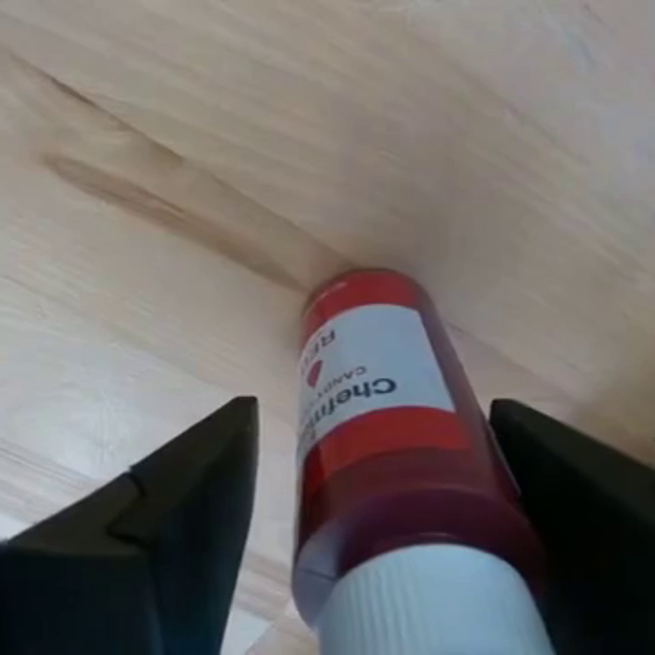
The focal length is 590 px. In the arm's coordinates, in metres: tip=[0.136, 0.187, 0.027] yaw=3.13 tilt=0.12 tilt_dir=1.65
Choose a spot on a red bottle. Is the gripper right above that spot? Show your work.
Red bottle: at (386, 410)
Going straight down, the gripper lands at: (365, 321)
Offset right in the picture ≈ -0.002 m
Offset up in the picture ≈ 0.018 m, ignoring height (the point only appears below the landing spot because of the viewpoint)
Picture right, in the arm's axes = (cos(yaw), sin(yaw)) = (cos(3.13), sin(3.13)) = (-1.000, 0.012)
Picture up, in the arm's axes = (-sin(yaw), cos(yaw)) = (-0.012, -1.000)
Move = offset right × picture right + offset up × picture up = -0.002 × (-1.000, 0.012) + 0.018 × (-0.012, -1.000) = (0.002, -0.018) m
Target = tip + move = (0.136, 0.187) + (0.002, -0.018) = (0.138, 0.169) m
Distance to move = √(0.002² + (-0.018)²) = 0.018 m
Lined up (within 0.02 m)? 0.018 < 0.02, so yes
